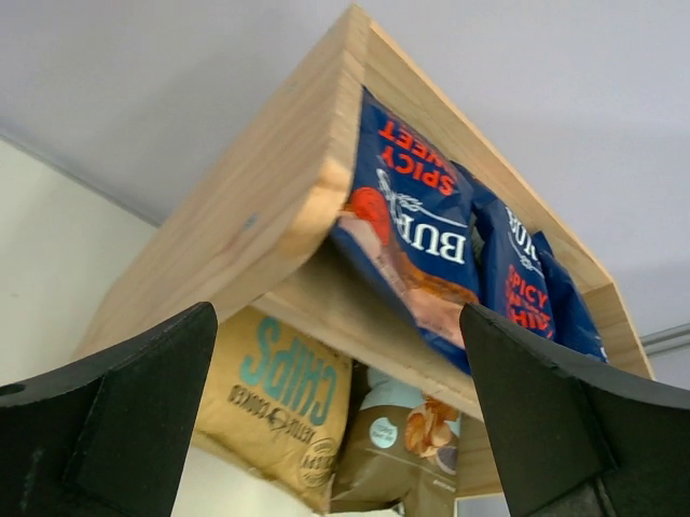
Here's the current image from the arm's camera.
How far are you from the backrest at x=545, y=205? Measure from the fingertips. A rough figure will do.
Not in view
